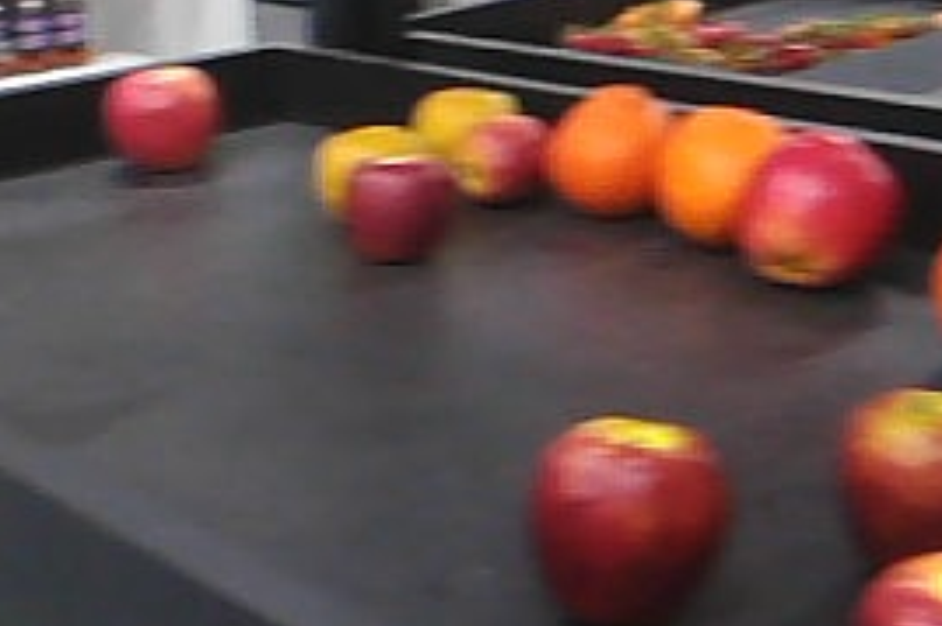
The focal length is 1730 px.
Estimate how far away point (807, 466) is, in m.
0.838
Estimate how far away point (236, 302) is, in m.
1.128
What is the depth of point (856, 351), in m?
0.986
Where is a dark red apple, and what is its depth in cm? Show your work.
Location: (159, 110)
Endpoints: (103, 118), (222, 118)
Span in pixels = 222 - 103 = 119 px
Actual span: about 10.0 cm
Distance from the camera = focal length * actual span / span in pixels = 1730 * 10.0 / 119 = 145.4 cm
